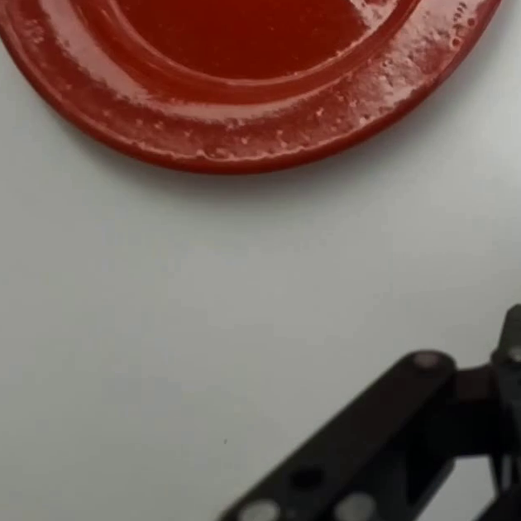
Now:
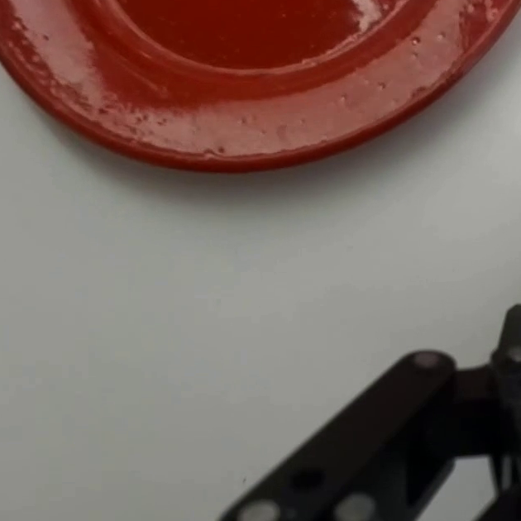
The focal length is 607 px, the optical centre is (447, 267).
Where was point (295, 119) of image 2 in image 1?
[278, 128]
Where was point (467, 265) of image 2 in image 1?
[426, 263]
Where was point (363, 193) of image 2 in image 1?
[338, 196]
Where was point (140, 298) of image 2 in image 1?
[141, 280]
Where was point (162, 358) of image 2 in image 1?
[160, 334]
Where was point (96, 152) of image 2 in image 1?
[102, 148]
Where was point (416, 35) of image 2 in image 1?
[387, 57]
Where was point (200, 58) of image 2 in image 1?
[195, 66]
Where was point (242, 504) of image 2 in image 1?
on the gripper
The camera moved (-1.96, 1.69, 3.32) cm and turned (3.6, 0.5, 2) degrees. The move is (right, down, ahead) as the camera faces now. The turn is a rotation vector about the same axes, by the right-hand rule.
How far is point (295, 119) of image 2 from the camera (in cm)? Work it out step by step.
In image 1: (278, 128)
Lens distortion: small
With the camera's turn undone = (278, 128) rotated by (-3.6, -0.5, -2) degrees = (270, 173)
Shift in y = 173 − 119 = 54 px
Pixels from centre = 173 − 267 = -94 px
Depth = (focal length × move down − pixels from centre × move ahead) / shift = (607 × 1.69 − (-94) × 3.32) / 54 = (1025.83 − (-312.08)) / 54 = 1337.91 / 54 = 24.8 cm
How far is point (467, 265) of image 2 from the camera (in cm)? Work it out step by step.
In image 1: (426, 263)
Lens distortion: small
With the camera's turn undone = (426, 263) rotated by (-3.6, -0.5, -2) degrees = (421, 302)
Shift in x = 421 − 467 = -46 px
Pixels from centre = 421 − 447 = -26 px
Depth = (focal length × move right − pixels from centre × move ahead) / shift = (607 × (-1.96) − (-26) × 3.32) / (-46) = (-1189.72 − (-86.32)) / (-46) = -1103.4 / (-46) = 24.0 cm
